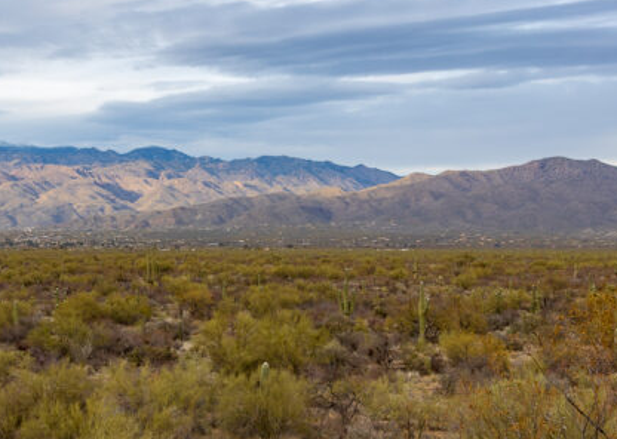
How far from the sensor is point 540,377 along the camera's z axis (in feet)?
35.1

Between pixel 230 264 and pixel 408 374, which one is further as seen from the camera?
pixel 230 264

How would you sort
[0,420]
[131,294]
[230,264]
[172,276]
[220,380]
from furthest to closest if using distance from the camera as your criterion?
[230,264] → [172,276] → [131,294] → [220,380] → [0,420]

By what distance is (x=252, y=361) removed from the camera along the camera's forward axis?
16.0 m

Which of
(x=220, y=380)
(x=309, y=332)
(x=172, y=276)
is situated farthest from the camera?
(x=172, y=276)

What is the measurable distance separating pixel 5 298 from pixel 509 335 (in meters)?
17.5

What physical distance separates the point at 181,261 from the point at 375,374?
31.7 m

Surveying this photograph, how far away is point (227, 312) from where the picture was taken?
81.2 feet

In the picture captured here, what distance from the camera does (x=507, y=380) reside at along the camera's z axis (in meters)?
12.0

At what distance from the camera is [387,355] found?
20.3 m

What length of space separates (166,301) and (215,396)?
1544 centimetres

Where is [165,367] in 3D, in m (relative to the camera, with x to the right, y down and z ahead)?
(-3.43, 3.51, 17.30)

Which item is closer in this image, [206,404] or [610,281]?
[206,404]

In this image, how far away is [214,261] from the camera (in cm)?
4978

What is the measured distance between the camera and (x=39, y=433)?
1109 cm

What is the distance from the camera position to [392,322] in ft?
79.2

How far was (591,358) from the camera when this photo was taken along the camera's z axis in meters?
6.30

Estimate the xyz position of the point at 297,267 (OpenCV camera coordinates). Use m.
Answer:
(-0.94, 2.79, 43.28)

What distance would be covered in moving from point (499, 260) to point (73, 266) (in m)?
29.1

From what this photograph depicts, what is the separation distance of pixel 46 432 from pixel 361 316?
15.9m

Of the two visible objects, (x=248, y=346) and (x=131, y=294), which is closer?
(x=248, y=346)

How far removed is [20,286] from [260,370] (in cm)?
2118

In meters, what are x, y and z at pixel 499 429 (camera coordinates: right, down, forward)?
(2.00, 2.33, 9.10)
